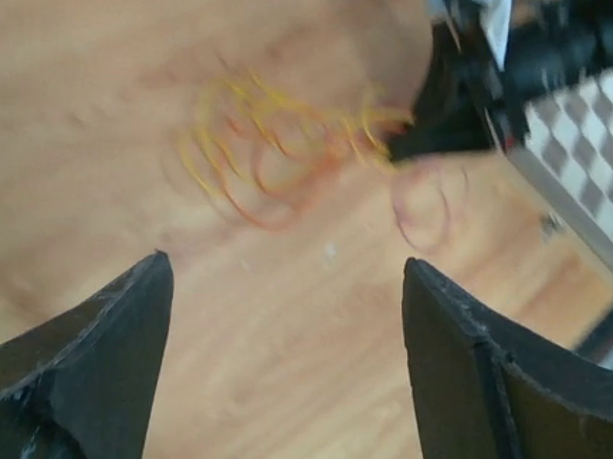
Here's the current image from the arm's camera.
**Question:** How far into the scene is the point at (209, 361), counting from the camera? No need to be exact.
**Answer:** Maybe 0.41 m.

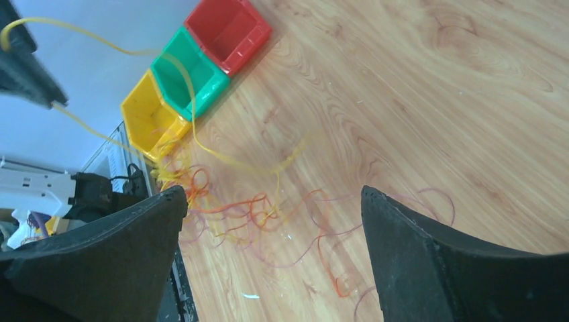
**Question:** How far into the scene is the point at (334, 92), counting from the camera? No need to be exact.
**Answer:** Maybe 0.45 m.

